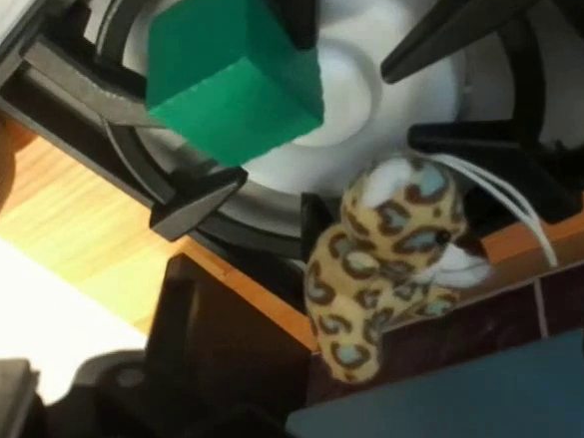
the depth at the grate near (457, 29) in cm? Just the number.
15.9

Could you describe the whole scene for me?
A bright green block and a small leopard-print toy are by a pale, round surface with black bars around it, which looks like part of a toy stove. Light wood shows at the left, and a dark reddish tiled strip and a blue surface are at the lower right. Dark, blurry shapes fill the lower left corner.

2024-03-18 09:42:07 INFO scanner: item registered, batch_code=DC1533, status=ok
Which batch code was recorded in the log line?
DC1533

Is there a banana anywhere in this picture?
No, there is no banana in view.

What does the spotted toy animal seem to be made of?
Soft plush fabric.

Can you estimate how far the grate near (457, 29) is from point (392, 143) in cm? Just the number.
4.6

